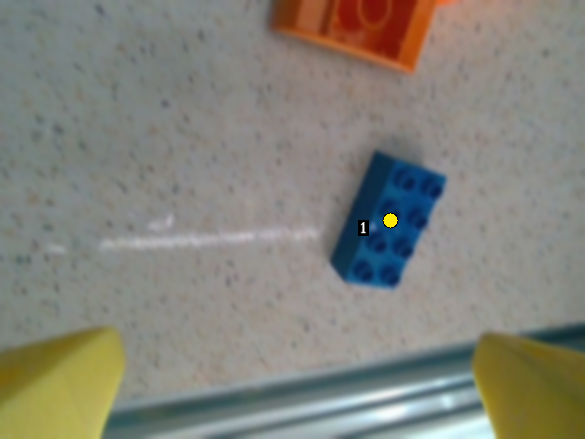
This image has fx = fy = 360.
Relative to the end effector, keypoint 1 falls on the right.
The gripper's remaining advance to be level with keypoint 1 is 0.080 meters.
